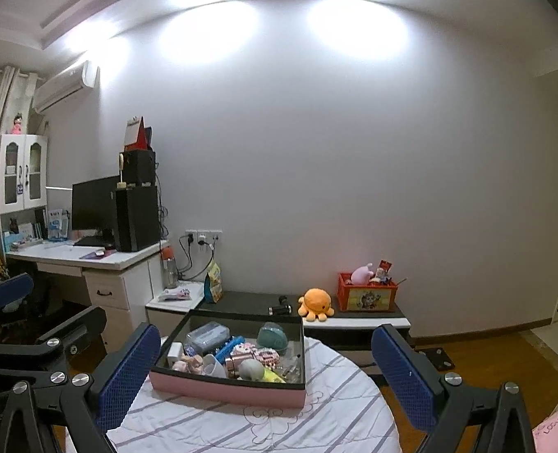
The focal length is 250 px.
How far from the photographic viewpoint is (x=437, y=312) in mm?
1506

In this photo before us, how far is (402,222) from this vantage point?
1454 millimetres

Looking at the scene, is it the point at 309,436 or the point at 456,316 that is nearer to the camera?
the point at 309,436

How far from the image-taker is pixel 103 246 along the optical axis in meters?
1.333

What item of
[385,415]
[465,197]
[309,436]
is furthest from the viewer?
[465,197]

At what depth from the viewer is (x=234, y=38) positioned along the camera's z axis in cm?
136.1

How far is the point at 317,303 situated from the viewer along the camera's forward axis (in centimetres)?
124.8

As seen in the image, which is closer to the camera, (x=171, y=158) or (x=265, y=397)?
(x=265, y=397)

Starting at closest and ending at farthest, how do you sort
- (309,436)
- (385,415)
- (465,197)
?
(309,436), (385,415), (465,197)

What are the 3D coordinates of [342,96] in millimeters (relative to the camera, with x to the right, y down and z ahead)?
(393, -804, 1374)

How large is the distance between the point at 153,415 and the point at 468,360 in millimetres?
1955

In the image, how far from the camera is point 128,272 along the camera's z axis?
1117 millimetres

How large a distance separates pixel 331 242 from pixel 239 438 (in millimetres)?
1302

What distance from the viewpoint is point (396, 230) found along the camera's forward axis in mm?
1464

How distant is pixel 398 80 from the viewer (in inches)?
52.12

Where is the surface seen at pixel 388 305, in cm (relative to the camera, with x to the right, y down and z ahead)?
(63.3, 43.6, 130.7)

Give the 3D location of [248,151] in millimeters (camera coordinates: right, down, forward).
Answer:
(-176, -453, 1463)

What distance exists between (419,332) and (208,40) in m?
2.560

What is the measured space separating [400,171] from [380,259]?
0.566 metres

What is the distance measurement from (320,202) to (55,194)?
2.287 metres

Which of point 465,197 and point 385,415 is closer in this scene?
point 385,415

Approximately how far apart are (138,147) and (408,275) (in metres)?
1.851

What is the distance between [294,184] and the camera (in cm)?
147.2
